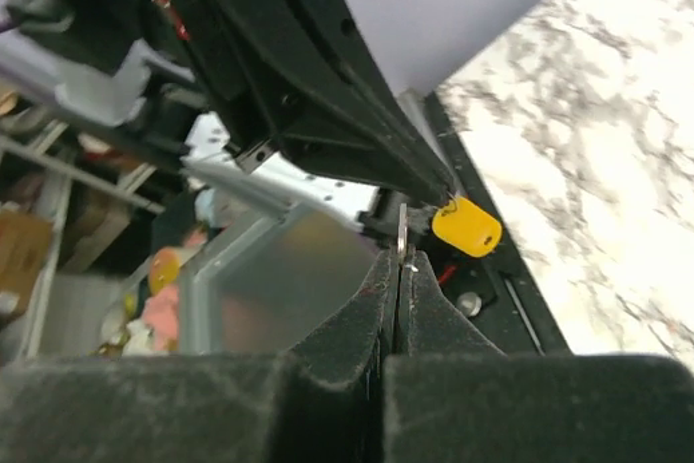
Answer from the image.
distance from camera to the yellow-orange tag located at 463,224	24 cm.
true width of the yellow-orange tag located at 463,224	2 cm.
